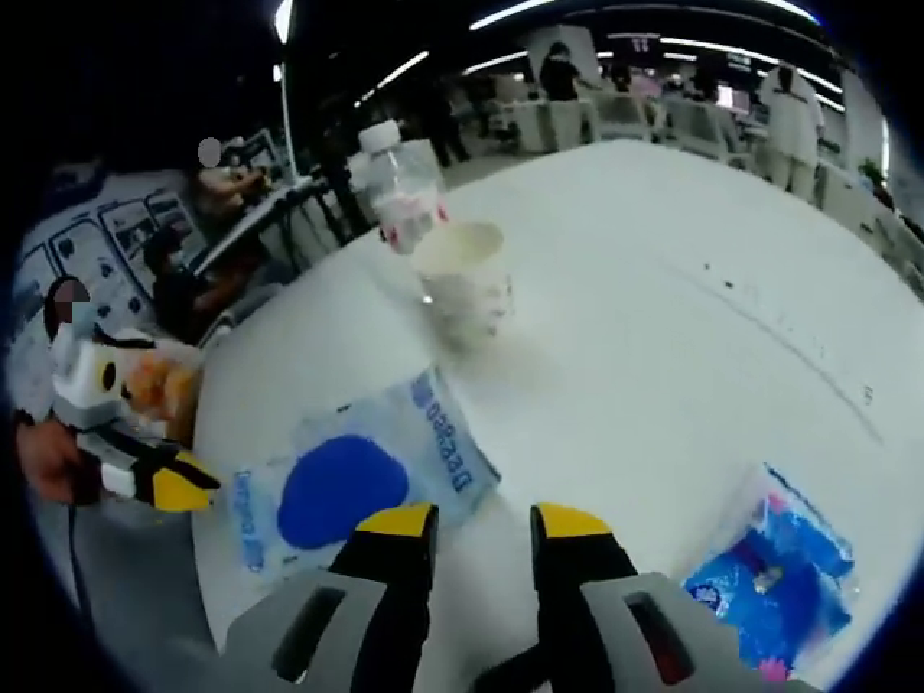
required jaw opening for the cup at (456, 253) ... 55 mm
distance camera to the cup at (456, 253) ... 202 mm
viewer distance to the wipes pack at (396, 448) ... 188 mm
